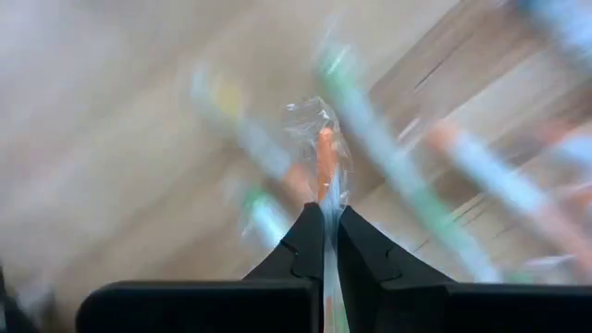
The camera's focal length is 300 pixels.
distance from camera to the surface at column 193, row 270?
17.1 cm
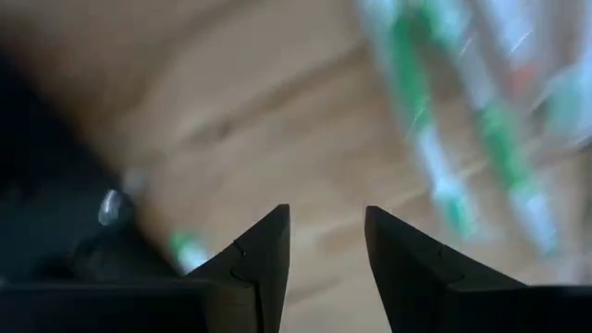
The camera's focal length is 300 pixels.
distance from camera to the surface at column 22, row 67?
12.9 cm
